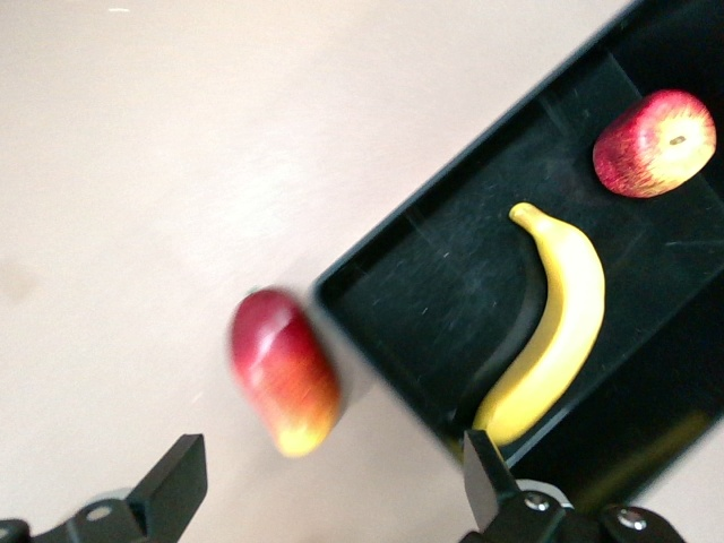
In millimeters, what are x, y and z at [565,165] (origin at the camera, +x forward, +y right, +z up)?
(360, 165, 91)

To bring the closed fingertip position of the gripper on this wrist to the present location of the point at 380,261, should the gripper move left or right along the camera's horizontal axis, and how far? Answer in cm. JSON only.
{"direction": "right", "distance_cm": 2.2}

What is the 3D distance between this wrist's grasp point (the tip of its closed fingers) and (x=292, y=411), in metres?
0.145

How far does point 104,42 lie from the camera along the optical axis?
1.049ft

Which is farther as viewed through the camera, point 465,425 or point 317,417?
point 465,425

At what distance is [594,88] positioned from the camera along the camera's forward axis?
358mm

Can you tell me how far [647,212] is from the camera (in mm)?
370

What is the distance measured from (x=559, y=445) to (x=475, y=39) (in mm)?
334

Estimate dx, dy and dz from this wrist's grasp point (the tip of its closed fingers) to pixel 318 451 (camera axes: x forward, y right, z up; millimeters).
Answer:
(192, -28, -81)

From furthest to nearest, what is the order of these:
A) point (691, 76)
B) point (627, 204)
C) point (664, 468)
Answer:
point (627, 204) → point (691, 76) → point (664, 468)

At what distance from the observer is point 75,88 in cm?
32.0

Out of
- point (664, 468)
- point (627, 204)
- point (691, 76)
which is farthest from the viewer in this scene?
point (627, 204)

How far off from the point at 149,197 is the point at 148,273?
57 millimetres

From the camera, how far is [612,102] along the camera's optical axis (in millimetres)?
361

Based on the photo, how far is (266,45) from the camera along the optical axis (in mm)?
331

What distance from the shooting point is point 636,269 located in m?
0.373

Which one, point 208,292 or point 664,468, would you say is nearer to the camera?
point 664,468

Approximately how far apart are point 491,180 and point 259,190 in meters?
0.185

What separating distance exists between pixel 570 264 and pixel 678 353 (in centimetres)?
11.9

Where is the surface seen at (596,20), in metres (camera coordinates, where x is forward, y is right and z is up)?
(0.357, 0.190, 0.210)

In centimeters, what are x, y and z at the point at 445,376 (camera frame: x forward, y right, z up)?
(36.1, 6.6, -8.2)

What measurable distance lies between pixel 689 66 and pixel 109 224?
1.458 feet

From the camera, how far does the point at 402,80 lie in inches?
13.52

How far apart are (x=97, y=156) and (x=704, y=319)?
0.489 m

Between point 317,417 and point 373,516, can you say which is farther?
point 373,516

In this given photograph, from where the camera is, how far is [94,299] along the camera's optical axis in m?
0.329

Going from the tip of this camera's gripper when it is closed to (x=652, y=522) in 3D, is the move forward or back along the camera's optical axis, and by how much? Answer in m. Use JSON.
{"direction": "back", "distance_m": 0.071}
